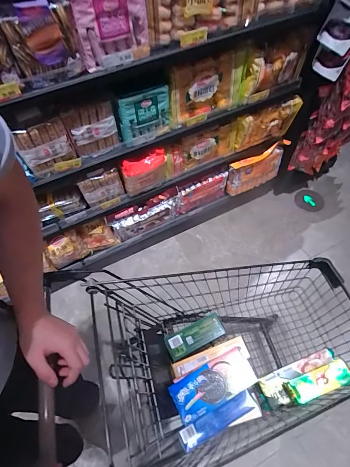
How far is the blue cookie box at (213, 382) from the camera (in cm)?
74.1
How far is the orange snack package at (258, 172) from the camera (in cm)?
147.9
